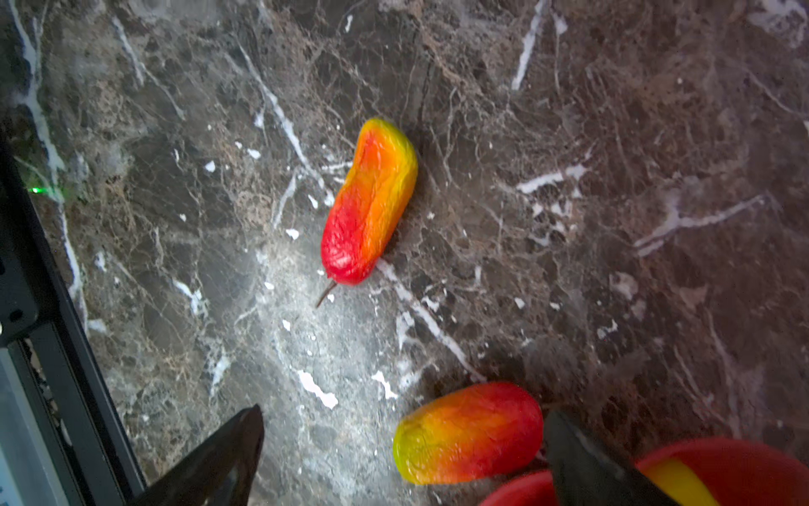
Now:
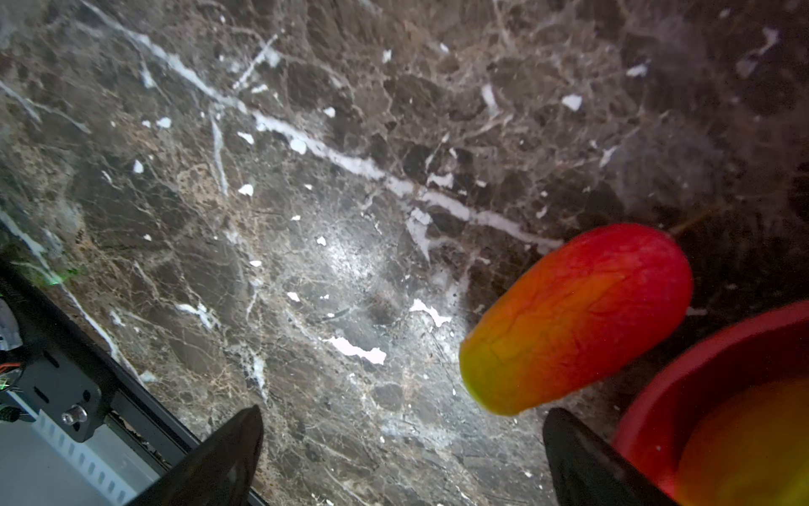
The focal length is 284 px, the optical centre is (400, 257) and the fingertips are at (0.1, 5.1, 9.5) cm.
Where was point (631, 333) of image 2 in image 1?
[503, 457]
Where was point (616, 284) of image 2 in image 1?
[506, 424]
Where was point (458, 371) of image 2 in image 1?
[385, 437]
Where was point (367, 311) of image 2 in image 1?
[340, 363]
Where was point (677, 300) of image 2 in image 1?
[532, 447]
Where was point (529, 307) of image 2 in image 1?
[453, 416]
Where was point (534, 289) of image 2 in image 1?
[460, 406]
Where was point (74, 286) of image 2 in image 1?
[73, 212]
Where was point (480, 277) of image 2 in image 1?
[428, 377]
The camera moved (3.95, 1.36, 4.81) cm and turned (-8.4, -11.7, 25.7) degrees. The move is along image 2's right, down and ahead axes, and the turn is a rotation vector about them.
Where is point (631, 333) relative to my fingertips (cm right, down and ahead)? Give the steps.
Match in image 1: (503, 457)
Lens distortion: small, but non-square pixels can throw off triangulation
Depth by eye ~ 8.4 cm
Right of the camera ~ 6.9 cm
Down from the camera ~ 2.1 cm
From the fingertips = (right, down, depth) - fingertips = (6.9, 2.1, 8.4) - (0.1, 5.1, 9.5) = (6.8, -3.0, -1.1) cm
Would the fingertips close on that exact spot? no
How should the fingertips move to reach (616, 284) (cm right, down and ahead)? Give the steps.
Match in image 1: (506, 424)
Lens distortion: small, but non-square pixels can throw off triangulation
Depth by eye ~ 8.4 cm
Right of the camera = (x - centre x) * depth / focal length = (616 - 400) * 8.4 / 284 = 6.4 cm
Down from the camera = (y - centre y) * depth / focal length = (284 - 257) * 8.4 / 284 = 0.8 cm
From the fingertips = (right, down, depth) - fingertips = (6.4, 0.8, 8.4) - (0.1, 5.1, 9.5) = (6.3, -4.3, -1.1) cm
Would the fingertips close on that exact spot? no
